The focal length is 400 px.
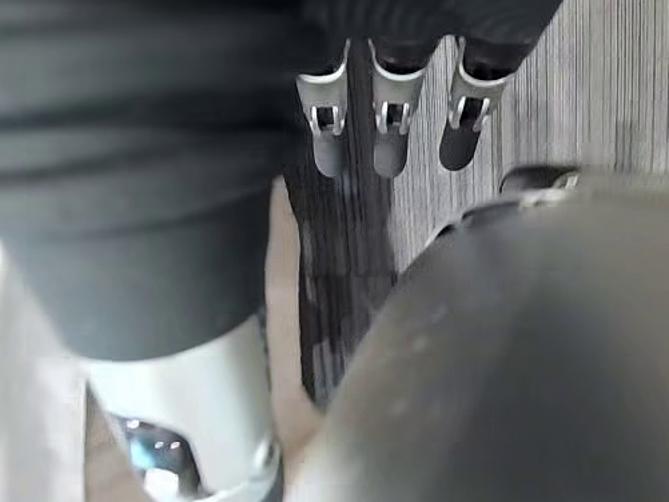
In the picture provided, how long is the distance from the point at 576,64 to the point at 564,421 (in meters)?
0.682

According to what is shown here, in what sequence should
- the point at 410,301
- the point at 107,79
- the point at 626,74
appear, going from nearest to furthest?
the point at 107,79, the point at 410,301, the point at 626,74

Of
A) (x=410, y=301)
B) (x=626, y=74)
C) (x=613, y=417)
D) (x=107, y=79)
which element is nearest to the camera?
(x=107, y=79)

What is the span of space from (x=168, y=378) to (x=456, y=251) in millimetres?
81

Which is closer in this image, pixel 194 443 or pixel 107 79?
pixel 107 79

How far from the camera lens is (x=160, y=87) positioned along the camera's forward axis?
49 mm

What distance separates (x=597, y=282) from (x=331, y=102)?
10.0cm

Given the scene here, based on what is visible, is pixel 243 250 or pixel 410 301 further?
pixel 410 301

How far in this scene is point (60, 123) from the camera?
0.159ft

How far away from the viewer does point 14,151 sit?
0.164ft

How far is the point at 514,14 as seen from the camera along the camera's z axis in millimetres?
73

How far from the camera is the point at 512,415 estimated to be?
71 mm

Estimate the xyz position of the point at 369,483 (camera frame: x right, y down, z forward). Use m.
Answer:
(0.006, 0.041, 0.069)

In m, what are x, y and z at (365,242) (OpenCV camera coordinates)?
(0.060, -0.016, 0.771)

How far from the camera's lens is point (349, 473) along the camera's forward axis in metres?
0.075

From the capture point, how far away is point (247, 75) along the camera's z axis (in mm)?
54

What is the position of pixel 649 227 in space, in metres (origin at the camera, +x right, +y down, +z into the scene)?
(0.093, -0.007, 0.114)

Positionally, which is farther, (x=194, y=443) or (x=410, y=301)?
(x=410, y=301)

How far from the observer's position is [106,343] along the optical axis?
0.065 metres

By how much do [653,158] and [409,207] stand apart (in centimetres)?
37.1

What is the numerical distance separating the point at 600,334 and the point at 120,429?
9.5 centimetres

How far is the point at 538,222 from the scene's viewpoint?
0.119 m

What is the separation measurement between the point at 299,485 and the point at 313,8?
0.288 feet
